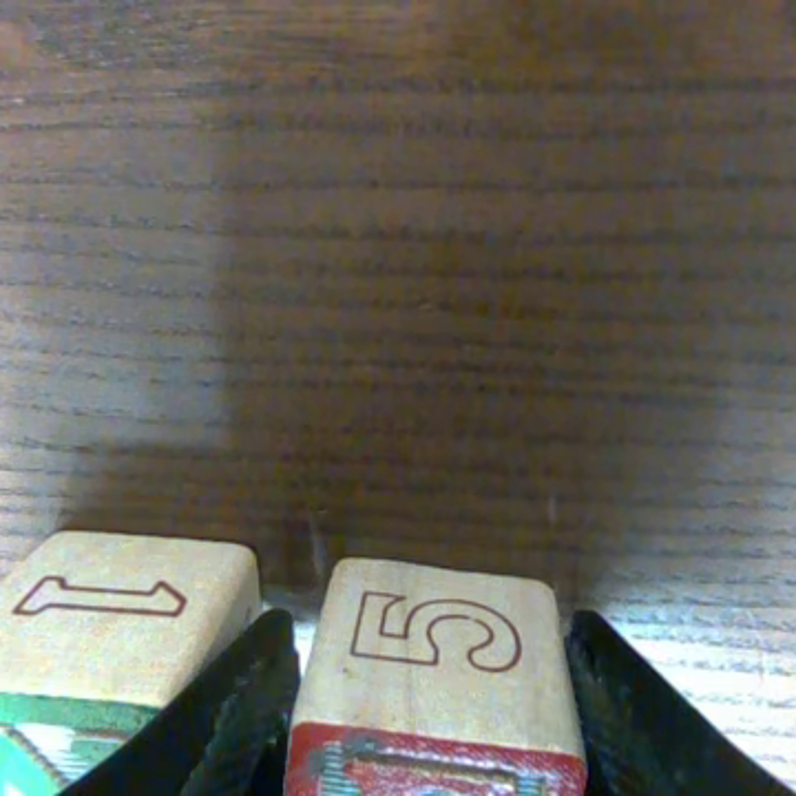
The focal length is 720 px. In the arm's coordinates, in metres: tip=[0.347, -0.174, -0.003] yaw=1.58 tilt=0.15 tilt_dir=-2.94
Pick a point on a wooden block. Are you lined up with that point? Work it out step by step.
Wooden block: at (434, 642)
Spot straight below the gripper: (415, 625)
Offset right in the picture ≈ 0.003 m
Offset up in the picture ≈ 0.009 m (as if seen from straight overhead; perspective puts the point's pixel below the landing spot)
Picture right, in the arm's axes = (cos(yaw), sin(yaw)) = (cos(1.58), sin(1.58)) = (-0.009, 1.000)
Picture up, in the arm's axes = (-sin(yaw), cos(yaw)) = (-1.000, -0.009)
Move = offset right * picture right + offset up * picture up = 0.003 * (-0.009, 1.000) + 0.009 * (-1.000, -0.009) = (-0.009, 0.003) m
Goal = tip + move = (0.347, -0.174) + (-0.009, 0.003) = (0.338, -0.171) m
Distance to move = sqrt((-0.009)^2 + 0.003^2) = 0.009 m
Lined up (within 0.02 m)? 0.009 < 0.02, so yes
